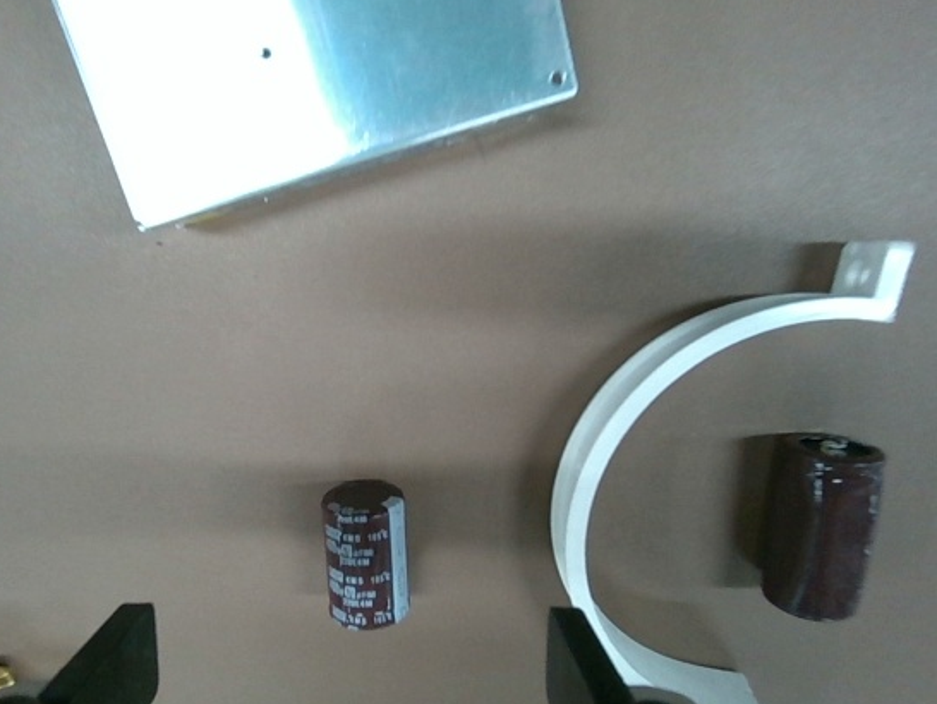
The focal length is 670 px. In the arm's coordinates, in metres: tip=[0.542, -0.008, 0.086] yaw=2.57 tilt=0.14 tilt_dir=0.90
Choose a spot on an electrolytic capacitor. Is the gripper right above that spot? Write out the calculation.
Electrolytic capacitor: pixel (366, 553)
Going straight down, the gripper lands at: (365, 530)
Error right in the image ≈ 0.000 m
Error up in the image ≈ -0.009 m
Image right, in the arm's axes = (cos(yaw), sin(yaw)) = (cos(2.57), sin(2.57)) = (-0.841, 0.541)
Image up, in the arm's axes = (-sin(yaw), cos(yaw)) = (-0.541, -0.841)
Move = error right × image right + error up × image up = 0.000 × (-0.841, 0.541) + (-0.009) × (-0.541, -0.841) = (0.005, 0.008) m
Target = tip + move = (0.542, -0.008) + (0.005, 0.008) = (0.547, 0.000) m
Distance to move = √(0.005² + 0.008²) = 0.009 m
Lined up (within 0.02 m)? 0.009 < 0.02, so yes
